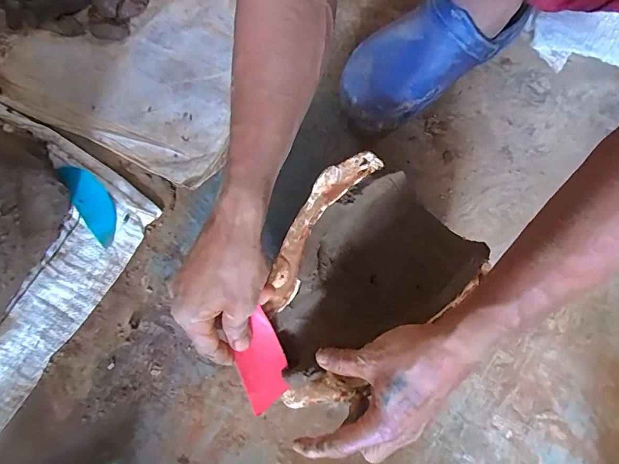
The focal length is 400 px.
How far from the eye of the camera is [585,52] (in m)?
0.480

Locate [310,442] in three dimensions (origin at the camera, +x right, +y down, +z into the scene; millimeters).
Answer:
(1, 175, 334)

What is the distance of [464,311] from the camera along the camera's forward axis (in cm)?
28.6

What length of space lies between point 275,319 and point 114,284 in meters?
0.205

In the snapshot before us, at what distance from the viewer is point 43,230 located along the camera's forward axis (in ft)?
1.466

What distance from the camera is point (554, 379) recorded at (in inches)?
16.63

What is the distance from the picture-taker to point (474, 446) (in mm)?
411

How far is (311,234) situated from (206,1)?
0.369 meters

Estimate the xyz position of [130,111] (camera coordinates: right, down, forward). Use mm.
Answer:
(-225, -152, 514)

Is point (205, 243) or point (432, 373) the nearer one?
point (432, 373)

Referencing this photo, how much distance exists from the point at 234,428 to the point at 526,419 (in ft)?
1.015

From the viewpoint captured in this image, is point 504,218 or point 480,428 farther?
point 504,218

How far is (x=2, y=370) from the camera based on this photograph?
44.8 centimetres

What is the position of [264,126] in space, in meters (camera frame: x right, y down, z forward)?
(-0.035, -0.083, 0.318)

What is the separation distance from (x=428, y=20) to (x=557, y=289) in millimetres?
323

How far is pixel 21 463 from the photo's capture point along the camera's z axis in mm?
427

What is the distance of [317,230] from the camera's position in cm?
39.5

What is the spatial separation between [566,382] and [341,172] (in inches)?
13.01

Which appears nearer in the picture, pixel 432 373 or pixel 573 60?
pixel 432 373

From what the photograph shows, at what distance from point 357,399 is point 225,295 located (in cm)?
15.7

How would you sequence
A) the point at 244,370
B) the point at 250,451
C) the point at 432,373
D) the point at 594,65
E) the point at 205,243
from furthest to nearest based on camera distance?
1. the point at 594,65
2. the point at 250,451
3. the point at 244,370
4. the point at 205,243
5. the point at 432,373

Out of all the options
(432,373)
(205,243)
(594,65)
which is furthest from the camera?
(594,65)

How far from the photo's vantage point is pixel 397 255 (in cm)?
42.3
